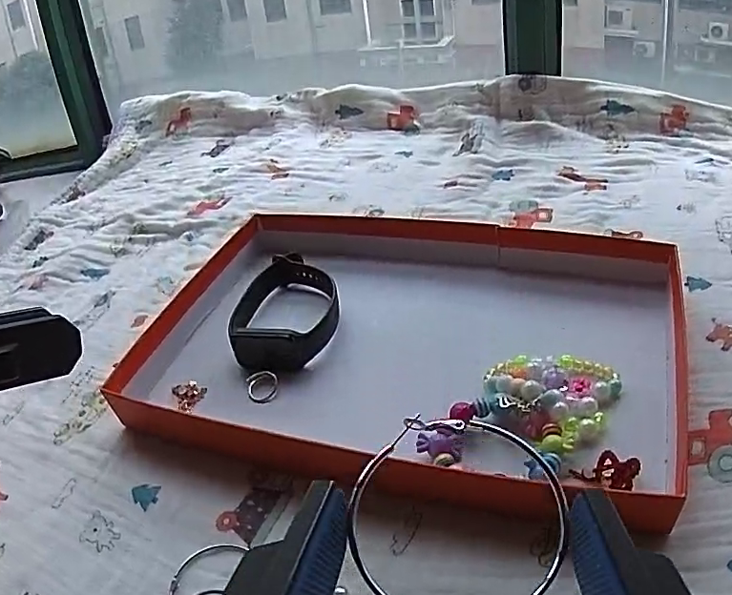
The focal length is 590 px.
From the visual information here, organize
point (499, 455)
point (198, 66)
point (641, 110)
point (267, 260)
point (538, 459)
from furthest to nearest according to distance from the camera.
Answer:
point (198, 66)
point (641, 110)
point (267, 260)
point (499, 455)
point (538, 459)

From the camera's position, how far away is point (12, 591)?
0.237 metres

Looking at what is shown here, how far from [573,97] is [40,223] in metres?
0.574

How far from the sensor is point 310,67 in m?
0.653

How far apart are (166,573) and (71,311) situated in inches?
10.91

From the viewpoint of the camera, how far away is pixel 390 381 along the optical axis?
0.314 metres

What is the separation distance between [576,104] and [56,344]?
1.669ft

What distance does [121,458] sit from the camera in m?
0.304

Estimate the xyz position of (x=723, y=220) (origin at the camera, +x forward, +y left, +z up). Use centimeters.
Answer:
(38.7, -27.1, 6.4)

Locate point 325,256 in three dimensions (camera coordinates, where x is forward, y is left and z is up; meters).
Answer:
(0.429, 0.030, 0.030)

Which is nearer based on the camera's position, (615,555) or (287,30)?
(615,555)

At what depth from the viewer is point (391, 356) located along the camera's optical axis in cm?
33.2

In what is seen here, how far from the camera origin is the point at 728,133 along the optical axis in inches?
19.02

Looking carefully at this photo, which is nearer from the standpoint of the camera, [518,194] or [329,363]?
[329,363]

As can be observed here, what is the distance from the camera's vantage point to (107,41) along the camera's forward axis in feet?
2.321

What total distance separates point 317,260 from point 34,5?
2.188 ft

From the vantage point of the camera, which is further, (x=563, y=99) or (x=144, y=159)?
(x=144, y=159)

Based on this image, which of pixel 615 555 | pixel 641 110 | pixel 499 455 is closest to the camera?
pixel 615 555

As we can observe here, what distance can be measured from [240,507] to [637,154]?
1.436ft

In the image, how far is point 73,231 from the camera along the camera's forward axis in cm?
55.8

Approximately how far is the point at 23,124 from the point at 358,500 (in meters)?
0.905

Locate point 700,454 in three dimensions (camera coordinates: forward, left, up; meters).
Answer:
(0.238, -0.157, -0.074)

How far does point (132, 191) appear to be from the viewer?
0.603 m
